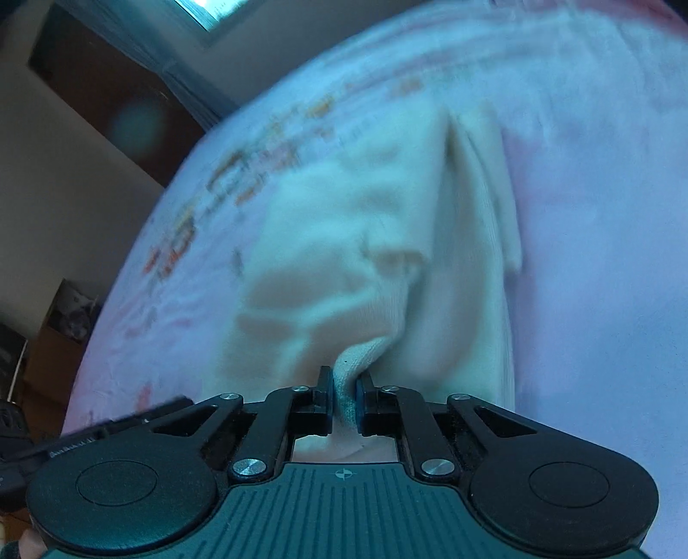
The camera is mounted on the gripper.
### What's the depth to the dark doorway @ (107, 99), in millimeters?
about 1567 millimeters

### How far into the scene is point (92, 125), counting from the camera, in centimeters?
about 177.1 centimeters

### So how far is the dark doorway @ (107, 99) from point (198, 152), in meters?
about 1.600 meters

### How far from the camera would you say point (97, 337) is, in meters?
about 0.684 meters

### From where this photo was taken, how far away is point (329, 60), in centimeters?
about 70.2 centimeters

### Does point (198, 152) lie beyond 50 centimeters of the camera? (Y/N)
Y

